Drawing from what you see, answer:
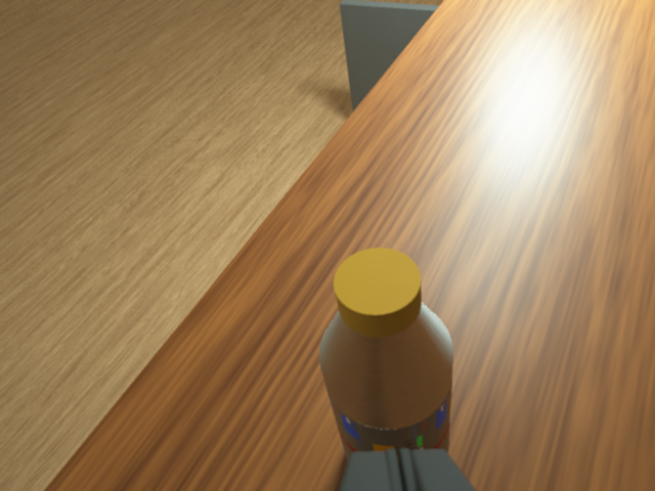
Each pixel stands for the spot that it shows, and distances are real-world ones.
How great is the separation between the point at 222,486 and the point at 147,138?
6.565 feet

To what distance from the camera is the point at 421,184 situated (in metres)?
0.43

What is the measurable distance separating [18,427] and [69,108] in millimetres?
1570

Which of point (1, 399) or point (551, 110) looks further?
point (1, 399)

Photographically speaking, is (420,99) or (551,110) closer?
(551,110)

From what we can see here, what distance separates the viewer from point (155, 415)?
12.57 inches

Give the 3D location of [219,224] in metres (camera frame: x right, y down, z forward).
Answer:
(-0.342, -0.066, 1.673)

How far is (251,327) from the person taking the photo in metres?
0.35

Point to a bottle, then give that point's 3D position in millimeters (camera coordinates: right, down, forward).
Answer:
(386, 357), at (21, 39, 186)

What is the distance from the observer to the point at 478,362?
0.31m

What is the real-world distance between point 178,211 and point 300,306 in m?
1.47

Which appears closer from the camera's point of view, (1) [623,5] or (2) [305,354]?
(2) [305,354]

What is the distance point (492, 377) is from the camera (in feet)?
1.00

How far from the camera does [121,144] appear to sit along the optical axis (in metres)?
2.09

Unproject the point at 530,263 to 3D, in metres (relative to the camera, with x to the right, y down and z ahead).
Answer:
(0.138, 0.012, 0.359)

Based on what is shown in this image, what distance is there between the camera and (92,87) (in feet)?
8.13

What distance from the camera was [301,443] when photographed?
0.966 feet

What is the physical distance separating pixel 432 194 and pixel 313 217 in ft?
0.32
